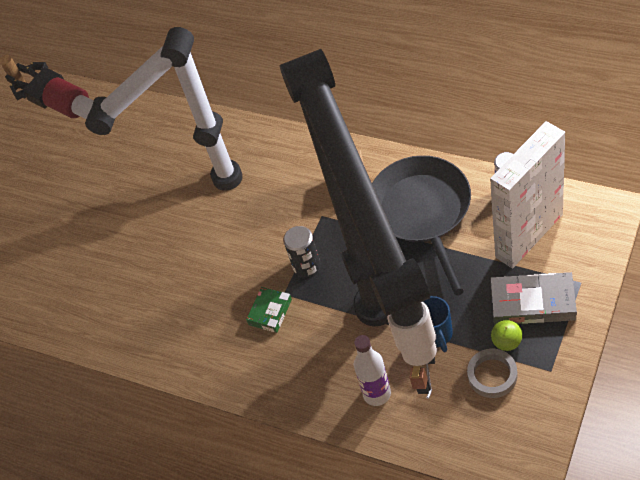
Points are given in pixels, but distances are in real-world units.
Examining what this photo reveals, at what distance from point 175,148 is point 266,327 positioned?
1.993 feet

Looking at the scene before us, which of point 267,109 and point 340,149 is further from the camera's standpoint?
point 267,109

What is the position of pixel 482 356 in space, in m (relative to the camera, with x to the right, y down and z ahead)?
(0.342, 0.245, 2.325)

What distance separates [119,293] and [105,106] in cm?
46.6

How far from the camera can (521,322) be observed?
2373 millimetres

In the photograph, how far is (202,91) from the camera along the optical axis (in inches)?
96.40

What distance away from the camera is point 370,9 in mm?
4188

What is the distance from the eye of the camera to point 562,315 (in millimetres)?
2344

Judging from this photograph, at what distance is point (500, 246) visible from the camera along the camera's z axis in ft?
7.940

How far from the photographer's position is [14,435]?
3.435 meters

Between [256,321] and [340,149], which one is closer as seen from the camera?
[340,149]

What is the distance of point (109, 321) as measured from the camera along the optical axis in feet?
8.397

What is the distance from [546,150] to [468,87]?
1.690m

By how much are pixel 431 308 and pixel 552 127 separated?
0.461 meters

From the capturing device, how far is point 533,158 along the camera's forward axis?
2.242m

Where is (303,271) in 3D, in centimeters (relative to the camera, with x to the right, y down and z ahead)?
(-3.7, 7.1, 250.9)

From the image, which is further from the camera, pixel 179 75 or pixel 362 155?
pixel 362 155
